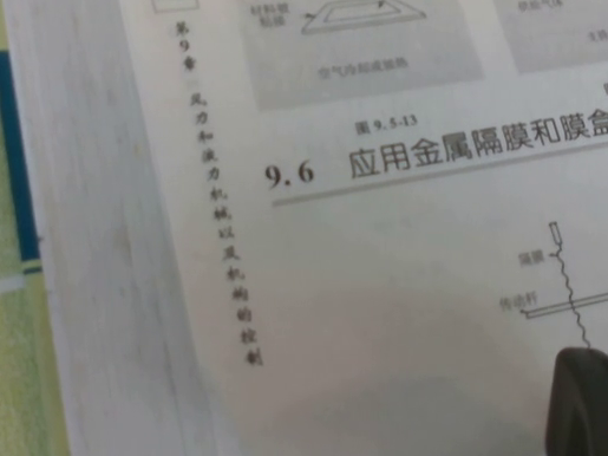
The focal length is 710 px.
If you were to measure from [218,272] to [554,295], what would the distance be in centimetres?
6.7

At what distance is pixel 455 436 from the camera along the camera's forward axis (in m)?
0.133

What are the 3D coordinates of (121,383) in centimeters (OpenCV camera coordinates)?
(-3.2, 2.8, 12.9)

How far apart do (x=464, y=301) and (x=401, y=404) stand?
23 millimetres

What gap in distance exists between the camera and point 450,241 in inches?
5.54

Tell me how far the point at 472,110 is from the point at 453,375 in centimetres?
5.5

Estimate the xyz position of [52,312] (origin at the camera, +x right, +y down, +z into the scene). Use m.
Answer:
(-0.045, 0.015, 0.132)

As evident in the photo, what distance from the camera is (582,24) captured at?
6.18 inches

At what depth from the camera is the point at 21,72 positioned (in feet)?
0.464

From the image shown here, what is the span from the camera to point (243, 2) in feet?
0.477

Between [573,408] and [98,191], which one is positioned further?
[98,191]

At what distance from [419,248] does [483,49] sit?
0.154 feet

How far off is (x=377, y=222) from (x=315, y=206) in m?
0.013

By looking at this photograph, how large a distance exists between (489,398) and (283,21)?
0.279ft

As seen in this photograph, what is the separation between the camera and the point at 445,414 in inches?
5.26

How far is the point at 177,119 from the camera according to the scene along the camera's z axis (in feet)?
0.453

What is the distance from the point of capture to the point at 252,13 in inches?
5.71

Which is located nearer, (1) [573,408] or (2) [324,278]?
(1) [573,408]

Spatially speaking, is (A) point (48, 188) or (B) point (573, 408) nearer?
(B) point (573, 408)

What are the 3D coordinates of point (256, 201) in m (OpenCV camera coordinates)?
(-0.009, -0.005, 0.137)

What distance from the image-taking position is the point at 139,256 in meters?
0.133
